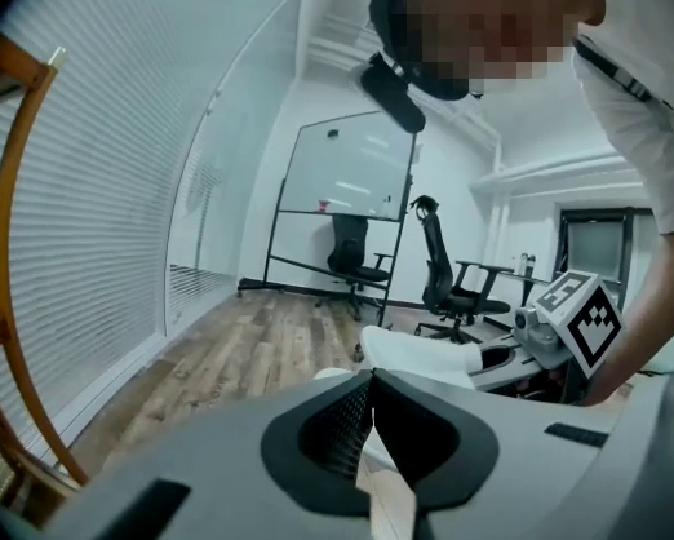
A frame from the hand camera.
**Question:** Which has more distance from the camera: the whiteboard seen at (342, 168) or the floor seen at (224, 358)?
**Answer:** The whiteboard, I'd say.

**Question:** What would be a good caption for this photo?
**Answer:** A wide-angle gripper view of an office with a whiteboard, black office chairs and a person leaning in at the right.

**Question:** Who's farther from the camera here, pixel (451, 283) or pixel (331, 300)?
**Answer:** It's pixel (331, 300).

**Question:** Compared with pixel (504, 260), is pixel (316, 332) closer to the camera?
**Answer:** yes

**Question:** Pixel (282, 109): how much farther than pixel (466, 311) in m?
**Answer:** 0.71 m more distance.

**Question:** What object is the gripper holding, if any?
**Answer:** Nothing

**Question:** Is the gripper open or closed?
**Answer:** The gripper looks closed, with its two black fingers meeting at the tips.

